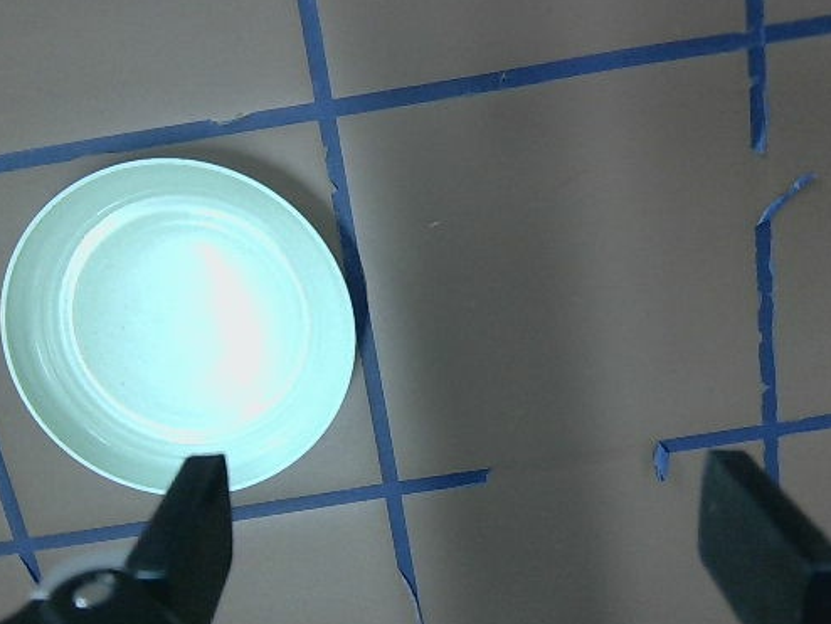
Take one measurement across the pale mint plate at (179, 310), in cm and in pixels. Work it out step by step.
Real span ≈ 19.5 cm
Edges: (2, 332), (352, 317)
Span in the image = √((352 - 2)² + (332 - 317)²) = 350 px
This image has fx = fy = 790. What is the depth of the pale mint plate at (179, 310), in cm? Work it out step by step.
Depth = focal length × real span / span in the image = 790 × 19.5 / 350 = 44.0 cm
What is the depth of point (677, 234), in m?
0.46
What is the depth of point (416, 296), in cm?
46.3
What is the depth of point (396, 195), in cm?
44.7
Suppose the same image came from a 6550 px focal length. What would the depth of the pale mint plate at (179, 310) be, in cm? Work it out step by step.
Depth = focal length × real span / span in the image = 6550 × 19.5 / 350 = 364.9 cm
